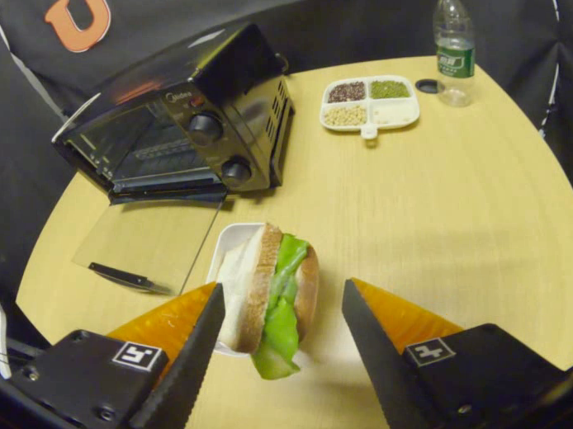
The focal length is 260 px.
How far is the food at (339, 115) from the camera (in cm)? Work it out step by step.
Actual size ~ 6.3 cm
Opposite edges: (323, 117), (365, 114)
Apparent size = sqrt((365 - 323)**2 + (117 - 114)**2) = 42 px
Depth = focal length * actual size / apparent size = 260 * 6.3 / 42 = 39.0 cm
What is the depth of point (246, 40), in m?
0.304
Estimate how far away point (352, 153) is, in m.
0.336
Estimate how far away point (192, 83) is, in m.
0.211
